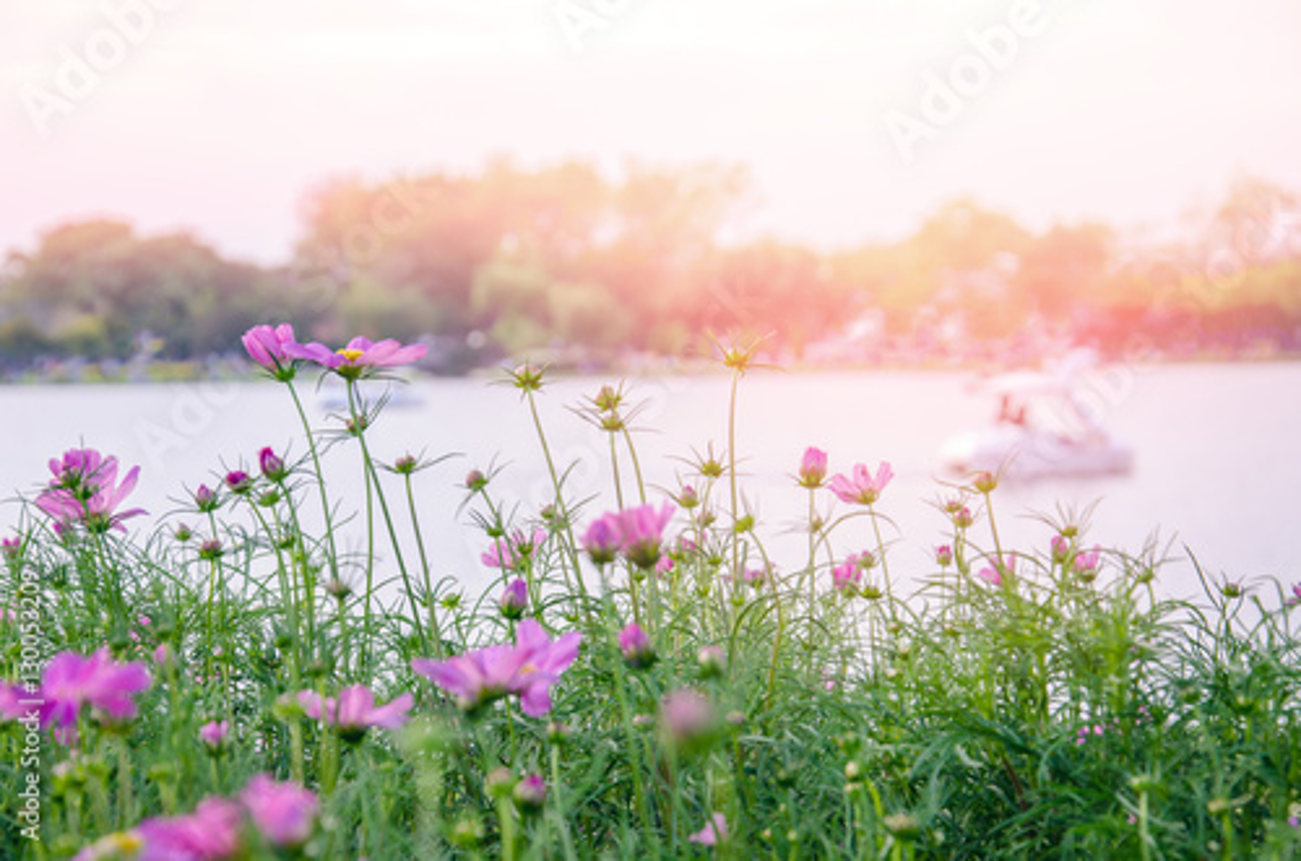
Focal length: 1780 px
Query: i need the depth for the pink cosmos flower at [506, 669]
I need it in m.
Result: 0.780 m
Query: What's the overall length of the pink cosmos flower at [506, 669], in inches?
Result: 2.8 in
